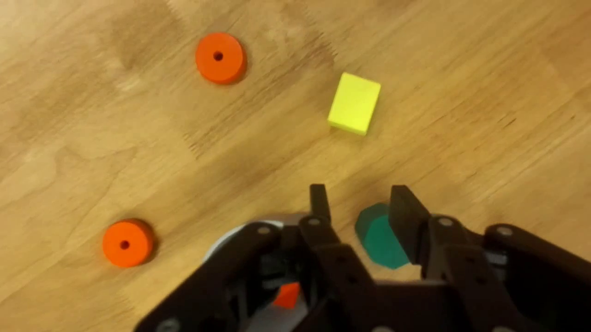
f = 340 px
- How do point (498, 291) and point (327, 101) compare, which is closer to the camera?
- Point (498, 291)
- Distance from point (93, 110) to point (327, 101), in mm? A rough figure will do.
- 182 millimeters
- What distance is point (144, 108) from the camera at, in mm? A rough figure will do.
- 263 millimeters
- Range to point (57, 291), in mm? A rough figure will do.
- 272 millimeters
